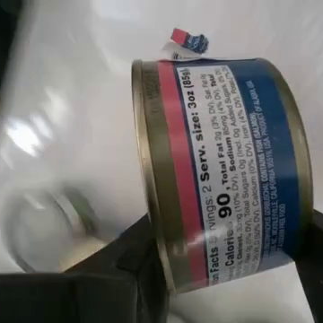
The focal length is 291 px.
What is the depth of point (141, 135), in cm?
7.2
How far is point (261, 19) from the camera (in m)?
0.221
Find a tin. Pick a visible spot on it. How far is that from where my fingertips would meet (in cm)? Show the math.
Where the fingertips would meet: pixel (233, 213), depth ≈ 10.9 cm
Tin: pixel (220, 166), depth ≈ 7.2 cm
Forward = object depth - fingertip depth = 7.2 - 10.9 = -3.7 cm
Right of the fingertips ≈ -0.7 cm
Down from the fingertips ≈ -1.8 cm
Total distance = √(forward² + right² + down²) = √((-3.7)² + (-0.7)² + (-1.8)²) = 4.2 cm
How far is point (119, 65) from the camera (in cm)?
26.9
